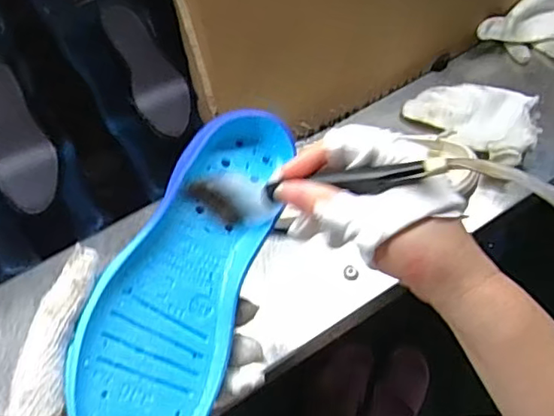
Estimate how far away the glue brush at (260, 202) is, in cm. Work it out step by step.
Opposite edges: (185, 190), (446, 170)
Real size across the view ≈ 15.4 cm
Apparent size = √((446 - 185)² + (190 - 170)²) = 262 px
Focal length ≈ 590 px
Depth = focal length · real size / apparent size = 590 · 15.4 / 262 = 34.7 cm
